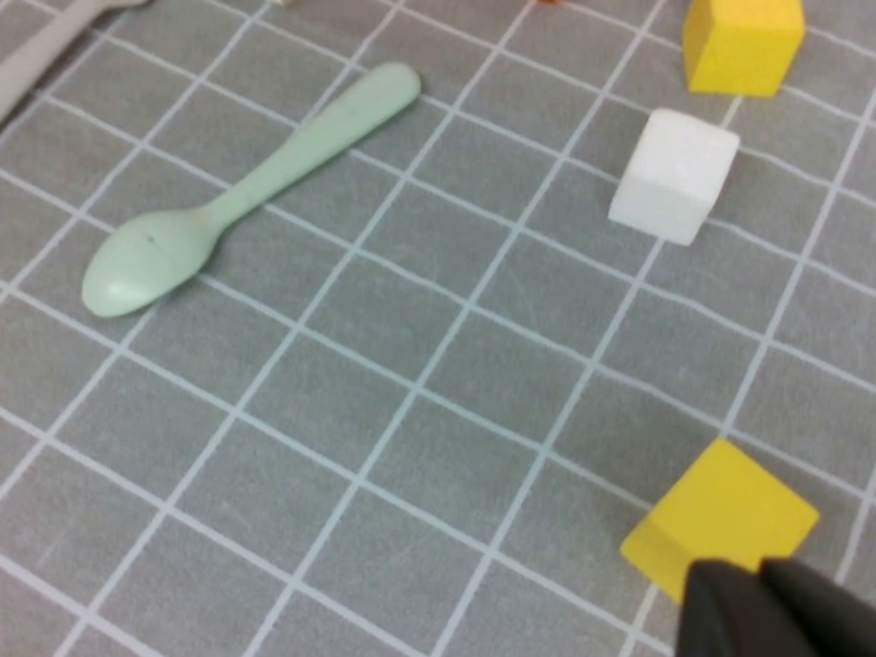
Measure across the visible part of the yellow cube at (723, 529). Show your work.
True size ≈ 4.7 cm
Edge pixels: (666, 592), (771, 477)
Size in pixels = sqrt((771 - 666)^2 + (592 - 477)^2) = 156 px
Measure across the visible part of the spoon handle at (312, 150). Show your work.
True size ≈ 1.5 cm
Edge pixels: (298, 131), (321, 162)
Size in pixels = sqrt((321 - 298)^2 + (162 - 131)^2) = 39 px
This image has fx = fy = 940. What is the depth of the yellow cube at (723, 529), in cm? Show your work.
Distance = focal length * true size / size in pixels = 940 * 4.7 / 156 = 28.3 cm
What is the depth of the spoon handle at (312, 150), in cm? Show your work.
Distance = focal length * true size / size in pixels = 940 * 1.5 / 39 = 36.2 cm
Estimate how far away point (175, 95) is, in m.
0.377
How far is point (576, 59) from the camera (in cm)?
38.9
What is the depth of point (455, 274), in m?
0.341
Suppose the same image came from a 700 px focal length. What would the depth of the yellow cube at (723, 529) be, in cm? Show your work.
Distance = focal length * true size / size in pixels = 700 * 4.7 / 156 = 21.1 cm
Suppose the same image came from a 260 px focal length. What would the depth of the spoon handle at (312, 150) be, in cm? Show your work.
Distance = focal length * true size / size in pixels = 260 * 1.5 / 39 = 10.0 cm
